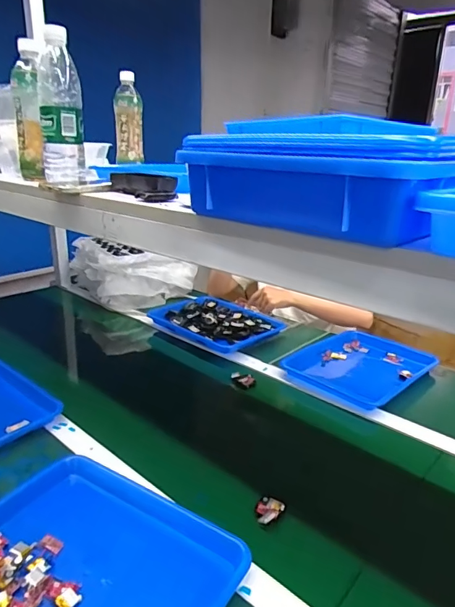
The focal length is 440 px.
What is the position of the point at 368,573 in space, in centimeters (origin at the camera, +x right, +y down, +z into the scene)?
(17.1, 32.7, 52.9)

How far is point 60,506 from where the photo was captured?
0.605 metres

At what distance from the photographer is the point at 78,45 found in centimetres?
152.4

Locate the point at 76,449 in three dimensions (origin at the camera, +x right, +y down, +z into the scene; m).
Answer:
(-0.244, 0.237, 0.707)

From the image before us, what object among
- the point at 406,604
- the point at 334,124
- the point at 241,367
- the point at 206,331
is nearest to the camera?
the point at 334,124

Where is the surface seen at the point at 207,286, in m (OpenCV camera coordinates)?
(-0.064, -0.054, 1.394)

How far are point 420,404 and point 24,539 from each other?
2.577 ft

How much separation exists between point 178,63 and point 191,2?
0.275m

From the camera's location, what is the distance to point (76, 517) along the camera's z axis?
599 mm

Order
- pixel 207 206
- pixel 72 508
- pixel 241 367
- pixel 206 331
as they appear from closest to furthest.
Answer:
pixel 207 206 < pixel 72 508 < pixel 241 367 < pixel 206 331

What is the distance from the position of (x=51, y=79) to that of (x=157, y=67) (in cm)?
150.1

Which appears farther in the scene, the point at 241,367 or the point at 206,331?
the point at 206,331

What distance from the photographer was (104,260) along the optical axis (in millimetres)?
1254

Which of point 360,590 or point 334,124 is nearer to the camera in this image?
point 334,124

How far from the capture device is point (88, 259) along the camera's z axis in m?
1.361

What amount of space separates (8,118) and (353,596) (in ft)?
3.146

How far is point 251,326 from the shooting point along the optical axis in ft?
3.629

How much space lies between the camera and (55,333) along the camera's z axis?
1523 mm

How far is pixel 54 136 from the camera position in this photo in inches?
25.57

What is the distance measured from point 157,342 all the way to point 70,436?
46.5 cm

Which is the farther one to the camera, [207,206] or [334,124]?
[207,206]

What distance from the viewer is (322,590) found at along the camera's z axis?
1.686ft

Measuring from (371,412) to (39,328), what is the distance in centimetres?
115.1
